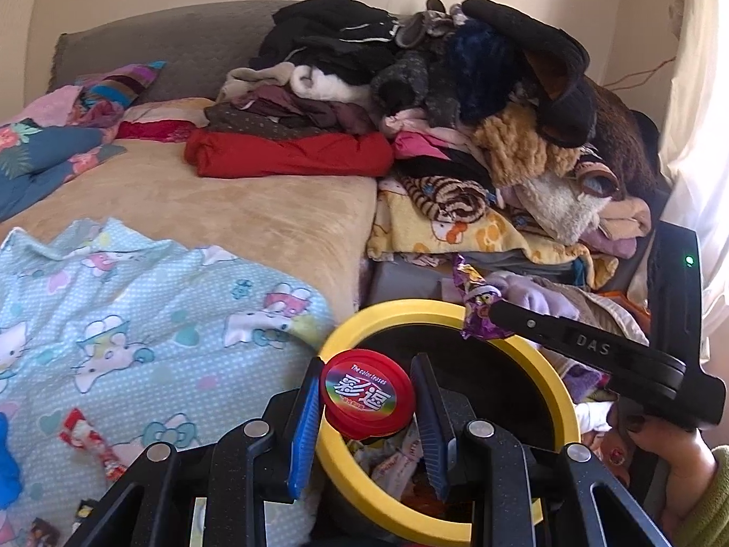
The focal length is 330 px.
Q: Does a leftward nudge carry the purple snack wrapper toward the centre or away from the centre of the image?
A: Toward the centre.
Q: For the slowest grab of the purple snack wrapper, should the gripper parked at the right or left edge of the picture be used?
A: Left.
